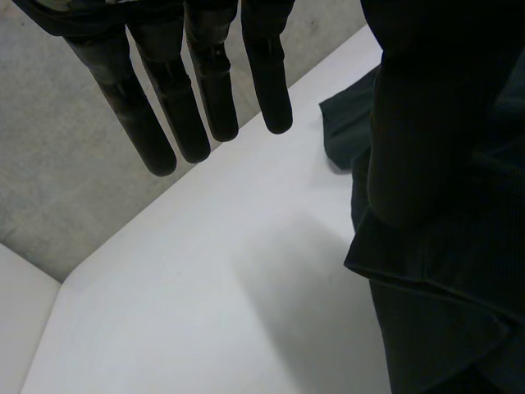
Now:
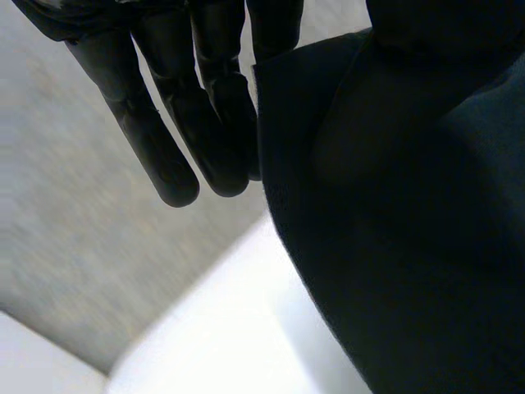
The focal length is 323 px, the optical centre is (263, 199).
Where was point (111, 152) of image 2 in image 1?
[68, 81]
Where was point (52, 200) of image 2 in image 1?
[9, 121]
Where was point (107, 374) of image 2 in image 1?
[61, 282]
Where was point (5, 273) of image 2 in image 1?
out of view
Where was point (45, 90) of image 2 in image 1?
[1, 13]
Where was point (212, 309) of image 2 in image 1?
[153, 225]
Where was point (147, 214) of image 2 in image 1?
[100, 143]
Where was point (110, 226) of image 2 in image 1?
[65, 151]
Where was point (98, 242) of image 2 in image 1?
[53, 164]
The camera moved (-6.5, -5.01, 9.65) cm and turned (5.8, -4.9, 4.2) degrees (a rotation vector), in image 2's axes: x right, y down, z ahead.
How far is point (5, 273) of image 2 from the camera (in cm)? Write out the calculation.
Match in image 1: out of view, so can't triangulate
Depth by eye ≈ 51.7 cm
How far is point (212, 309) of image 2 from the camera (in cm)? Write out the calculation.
Match in image 1: (153, 225)
Lens distortion: small
With the camera's turn undone = (153, 225) rotated by (-5.8, 4.9, -4.2) degrees = (185, 264)
Disparity in y = 264 − 309 = -45 px
Pixels from centre = 264 − 199 = 65 px
Depth = (focal length × move down − pixels from centre × move ahead) ÷ disparity = (323 × (-5.01) − 65 × 9.65) ÷ (-45) = (-1618.23 − 627.25) ÷ (-45) = -2245.48 ÷ (-45) = 49.9 cm
